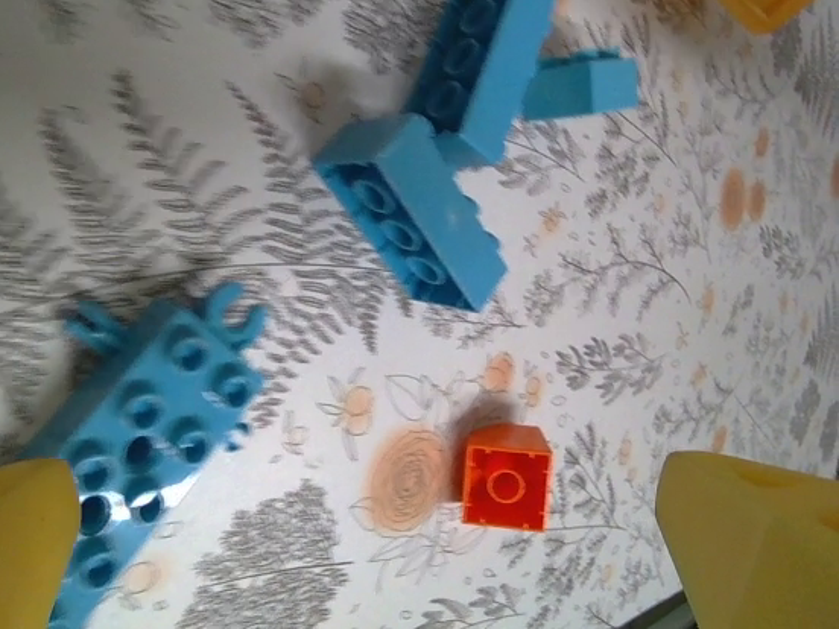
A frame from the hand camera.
Teleop here, how wide is the loose orange lego @ column 503, row 477 so I can set the jaws? Answer in cm.
Answer:
3.2
how far away is the loose orange lego @ column 503, row 477 from the blue lego @ column 154, row 430
Answer in cm.
Answer:
14.2
Say the depth of the loose orange lego @ column 503, row 477. Answer in cm.
Answer:
22.4
